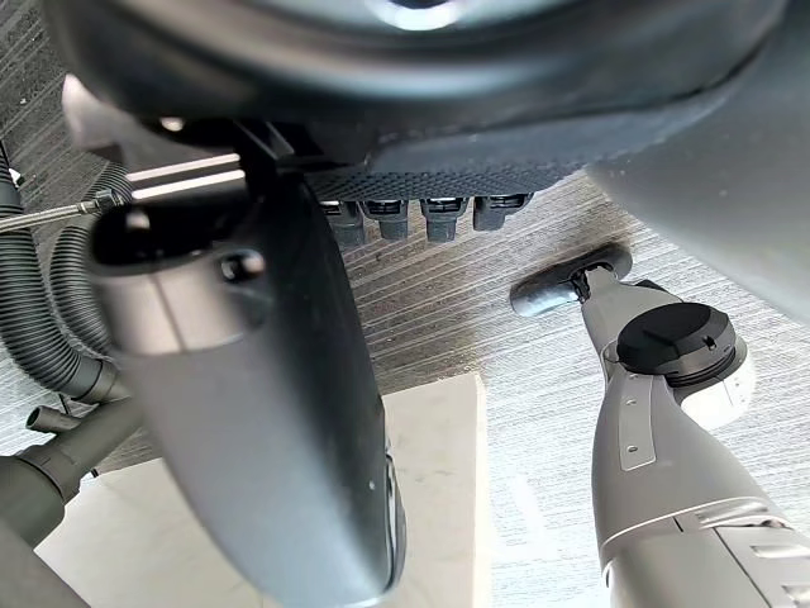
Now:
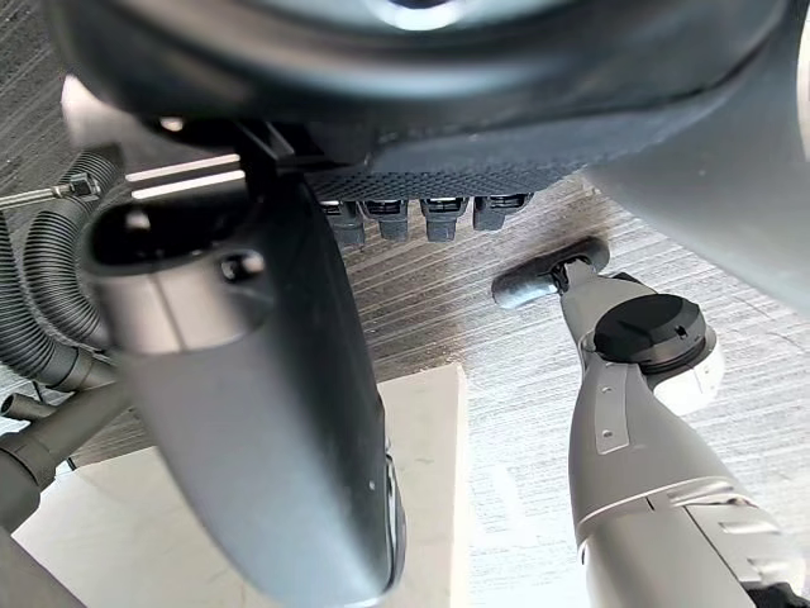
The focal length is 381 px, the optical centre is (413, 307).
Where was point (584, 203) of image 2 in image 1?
[604, 209]
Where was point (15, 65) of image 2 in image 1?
[41, 83]
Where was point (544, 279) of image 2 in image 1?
[564, 286]
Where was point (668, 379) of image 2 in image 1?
[697, 392]
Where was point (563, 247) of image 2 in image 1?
[584, 254]
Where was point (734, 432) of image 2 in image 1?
[765, 444]
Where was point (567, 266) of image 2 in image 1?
[588, 273]
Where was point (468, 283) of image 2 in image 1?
[486, 290]
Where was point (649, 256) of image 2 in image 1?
[674, 262]
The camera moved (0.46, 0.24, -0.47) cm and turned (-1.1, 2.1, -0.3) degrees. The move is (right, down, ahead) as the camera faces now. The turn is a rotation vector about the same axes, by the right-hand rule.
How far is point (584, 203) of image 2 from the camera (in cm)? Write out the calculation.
Match in image 1: (604, 209)
Lens distortion: small
Without the rotation = (604, 209) rotated by (1.1, -2.1, 0.3) degrees = (588, 204)
Disparity in x = 588 - 584 = 4 px, too small to triangulate
Depth ~ 63.2 cm
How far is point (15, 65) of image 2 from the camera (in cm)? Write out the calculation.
Match in image 1: (41, 83)
Lens distortion: too large to triangulate
Depth ~ 67.7 cm
